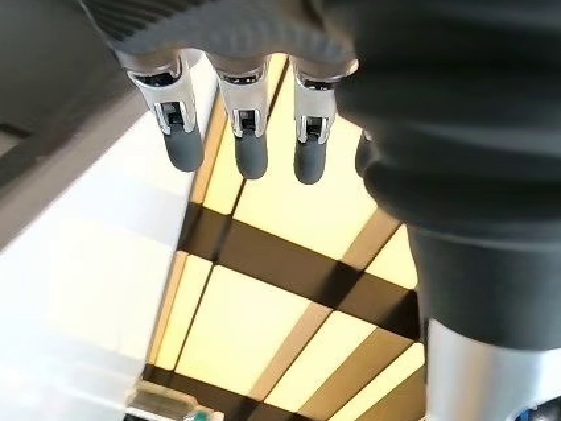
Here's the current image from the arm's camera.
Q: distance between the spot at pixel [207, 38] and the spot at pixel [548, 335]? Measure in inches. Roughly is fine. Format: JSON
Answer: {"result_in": 3}
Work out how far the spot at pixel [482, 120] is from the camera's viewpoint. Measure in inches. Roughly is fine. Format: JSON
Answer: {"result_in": 2}
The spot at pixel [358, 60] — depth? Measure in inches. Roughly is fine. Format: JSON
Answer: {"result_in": 3}
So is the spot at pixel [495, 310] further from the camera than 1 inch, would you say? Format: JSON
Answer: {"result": true}
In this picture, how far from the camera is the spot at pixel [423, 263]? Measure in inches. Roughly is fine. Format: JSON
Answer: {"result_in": 3}
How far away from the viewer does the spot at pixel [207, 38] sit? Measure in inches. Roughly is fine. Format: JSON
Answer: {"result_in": 4}
